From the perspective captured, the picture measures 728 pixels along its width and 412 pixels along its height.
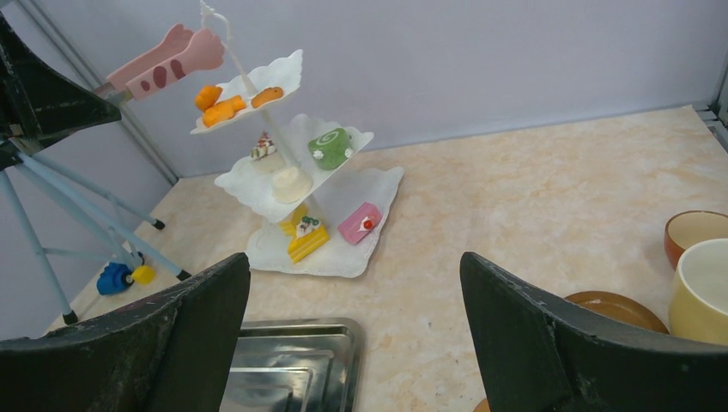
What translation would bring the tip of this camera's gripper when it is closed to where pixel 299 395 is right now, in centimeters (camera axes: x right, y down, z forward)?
(-7.3, 20.0, 28.8)

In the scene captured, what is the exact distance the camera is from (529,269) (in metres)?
0.46

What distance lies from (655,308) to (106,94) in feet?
1.98

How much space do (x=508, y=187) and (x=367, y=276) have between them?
0.856 ft

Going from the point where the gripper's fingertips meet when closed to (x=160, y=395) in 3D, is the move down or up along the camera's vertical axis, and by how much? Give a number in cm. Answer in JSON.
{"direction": "down", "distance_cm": 2.1}

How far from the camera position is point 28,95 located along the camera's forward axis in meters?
0.31

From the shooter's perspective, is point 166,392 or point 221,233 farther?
point 221,233

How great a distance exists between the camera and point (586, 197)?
51.4 centimetres

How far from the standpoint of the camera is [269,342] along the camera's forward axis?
0.51 metres

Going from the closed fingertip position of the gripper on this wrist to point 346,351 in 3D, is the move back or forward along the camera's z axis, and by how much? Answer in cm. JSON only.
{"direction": "forward", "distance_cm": 30.9}

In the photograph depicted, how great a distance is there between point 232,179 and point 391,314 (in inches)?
12.73

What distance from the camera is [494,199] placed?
0.57 meters

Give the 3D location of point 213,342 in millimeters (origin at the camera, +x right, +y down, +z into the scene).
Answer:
(-45, 40, 110)

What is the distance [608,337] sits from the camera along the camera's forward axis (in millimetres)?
66

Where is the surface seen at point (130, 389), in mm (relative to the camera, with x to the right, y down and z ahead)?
(-45, 35, 70)

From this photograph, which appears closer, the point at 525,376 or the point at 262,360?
the point at 525,376

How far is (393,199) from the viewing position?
0.65 meters

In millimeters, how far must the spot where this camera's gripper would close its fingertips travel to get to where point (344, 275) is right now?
388

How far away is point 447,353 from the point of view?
0.42 meters

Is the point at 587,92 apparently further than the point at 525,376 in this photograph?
Yes

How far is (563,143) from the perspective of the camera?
611 mm

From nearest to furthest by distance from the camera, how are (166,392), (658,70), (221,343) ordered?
(166,392)
(221,343)
(658,70)

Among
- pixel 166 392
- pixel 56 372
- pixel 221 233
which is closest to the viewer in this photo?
pixel 56 372

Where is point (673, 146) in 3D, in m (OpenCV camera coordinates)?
(0.448, -0.090, 0.532)

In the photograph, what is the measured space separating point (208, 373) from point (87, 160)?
0.95 m

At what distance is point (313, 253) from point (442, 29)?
43.0cm

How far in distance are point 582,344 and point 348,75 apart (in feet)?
2.32
